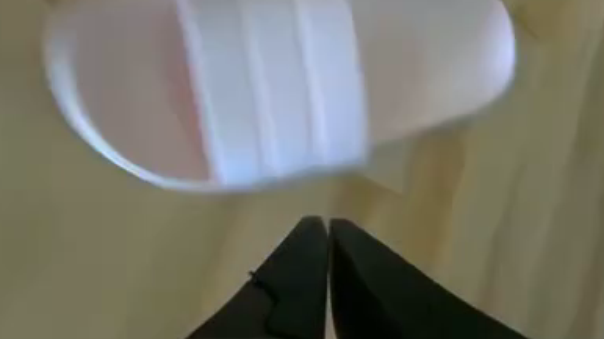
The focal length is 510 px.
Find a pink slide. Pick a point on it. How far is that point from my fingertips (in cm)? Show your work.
Where the fingertips would meet: at (328, 239), depth ≈ 11.0 cm
Pink slide: at (237, 77), depth ≈ 23.0 cm
Forward = object depth - fingertip depth = 23.0 - 11.0 = 12.0 cm
Right of the fingertips ≈ -3.0 cm
Down from the fingertips ≈ -5.3 cm
Straight-line distance = √(forward² + right² + down²) = √(12.0² + (-3.0)² + (-5.3)²) = 13.5 cm
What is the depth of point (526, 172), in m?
0.364
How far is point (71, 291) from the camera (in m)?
0.245
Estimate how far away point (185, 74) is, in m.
0.273
